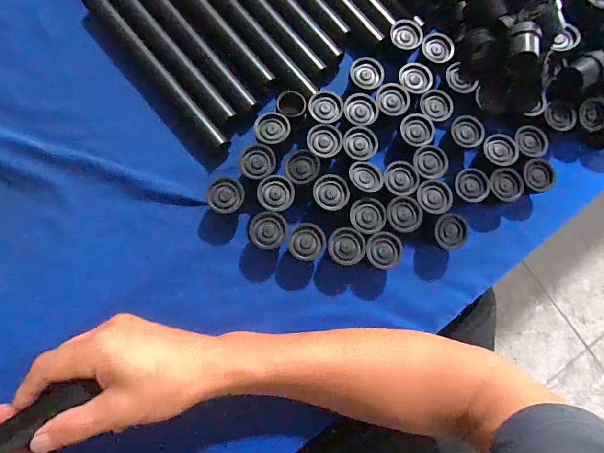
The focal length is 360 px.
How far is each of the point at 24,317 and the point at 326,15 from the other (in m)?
0.427

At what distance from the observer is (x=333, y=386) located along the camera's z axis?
282 mm

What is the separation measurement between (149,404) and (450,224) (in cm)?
29.6

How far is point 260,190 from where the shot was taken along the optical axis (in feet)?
1.110

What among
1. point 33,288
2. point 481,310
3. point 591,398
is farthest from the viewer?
point 591,398

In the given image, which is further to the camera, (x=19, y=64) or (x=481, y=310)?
(x=481, y=310)

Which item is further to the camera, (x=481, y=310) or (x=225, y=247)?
(x=481, y=310)

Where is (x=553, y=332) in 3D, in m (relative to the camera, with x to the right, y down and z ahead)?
(0.736, 0.309, 1.038)

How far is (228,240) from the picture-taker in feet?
1.169

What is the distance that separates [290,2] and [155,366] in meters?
0.383

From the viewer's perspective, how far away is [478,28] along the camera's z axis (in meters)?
0.377

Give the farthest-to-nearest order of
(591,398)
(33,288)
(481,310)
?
1. (591,398)
2. (481,310)
3. (33,288)

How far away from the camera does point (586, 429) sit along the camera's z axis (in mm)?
228

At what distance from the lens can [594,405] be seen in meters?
1.009

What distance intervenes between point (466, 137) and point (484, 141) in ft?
0.058

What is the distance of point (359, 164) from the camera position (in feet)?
1.151

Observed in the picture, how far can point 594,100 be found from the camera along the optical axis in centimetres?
38.0

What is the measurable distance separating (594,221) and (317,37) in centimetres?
116.6

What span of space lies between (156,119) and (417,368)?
34.1cm

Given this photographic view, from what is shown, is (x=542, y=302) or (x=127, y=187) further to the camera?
(x=542, y=302)

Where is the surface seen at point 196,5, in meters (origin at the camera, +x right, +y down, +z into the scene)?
(-0.113, -0.236, 0.380)

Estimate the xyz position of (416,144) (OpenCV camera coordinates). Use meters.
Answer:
(0.116, -0.083, 0.360)

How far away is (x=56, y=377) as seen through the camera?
246 mm
